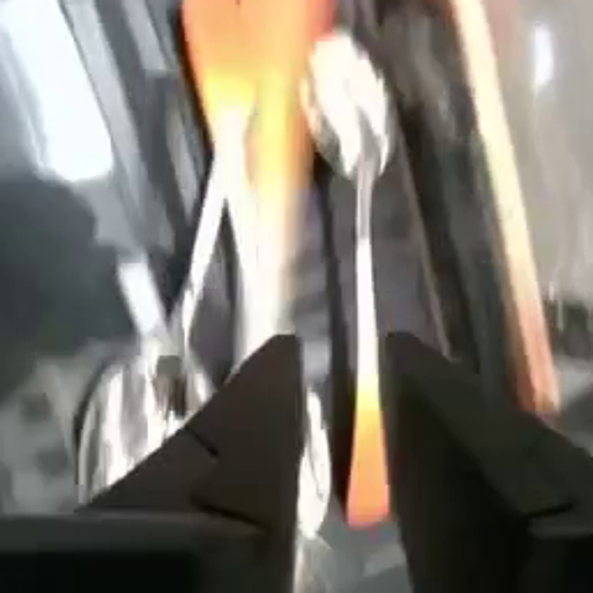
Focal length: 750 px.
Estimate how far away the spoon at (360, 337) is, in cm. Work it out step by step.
Actual size ~ 16.2 cm
Endpoints: (342, 33), (371, 521)
Size in the image = sqrt((371 - 342)**2 + (521 - 33)**2) = 489 px
Depth = focal length * actual size / size in the image = 750 * 16.2 / 489 = 24.8 cm
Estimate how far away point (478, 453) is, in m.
0.070
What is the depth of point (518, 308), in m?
0.261
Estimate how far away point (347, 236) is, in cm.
24.5
